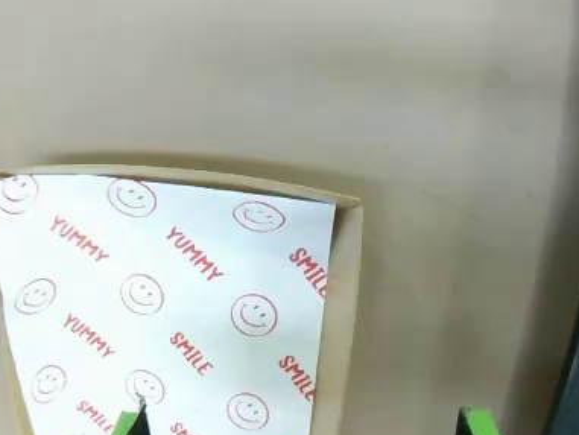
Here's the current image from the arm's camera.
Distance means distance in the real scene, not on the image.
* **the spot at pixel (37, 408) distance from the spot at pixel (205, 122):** 138 mm.
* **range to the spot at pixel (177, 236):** 193 mm.
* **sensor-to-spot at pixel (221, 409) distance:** 218 mm.
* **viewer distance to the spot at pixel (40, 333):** 200 mm.
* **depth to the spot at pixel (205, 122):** 195 mm.
